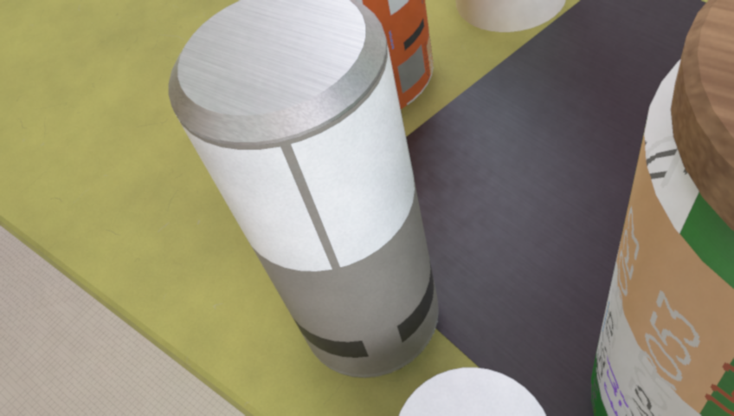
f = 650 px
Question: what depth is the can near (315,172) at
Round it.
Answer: About 15 cm

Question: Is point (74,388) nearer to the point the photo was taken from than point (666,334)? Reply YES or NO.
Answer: NO

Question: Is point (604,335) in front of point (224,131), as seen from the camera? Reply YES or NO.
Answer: NO

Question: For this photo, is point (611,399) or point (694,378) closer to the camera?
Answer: Point (694,378)

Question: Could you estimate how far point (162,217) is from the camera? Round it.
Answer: About 31 cm

